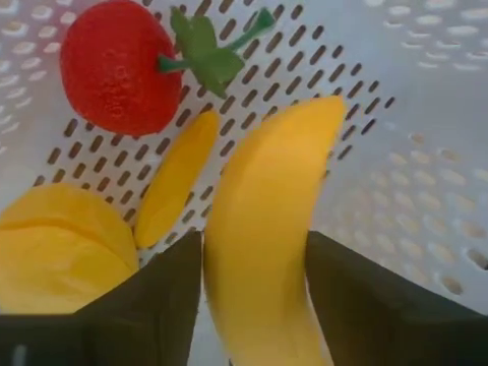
Q: In a Ken Burns effect going from the red strawberry @ (123, 66) to the yellow banana @ (265, 224), does the view drift left or right?
A: right
Q: If you cropped inward from the left edge of this photo, which would be cut off first, the red strawberry @ (123, 66) or the yellow banana @ (265, 224)?
A: the red strawberry
Q: Once the picture is rotated 180 degrees, which would have the larger top-origin y pixel value, the red strawberry @ (123, 66) or the yellow banana @ (265, 224)?
A: the red strawberry
Q: Compared with the yellow banana @ (265, 224), does the red strawberry @ (123, 66) have more room between it and the photo's bottom edge?
A: yes
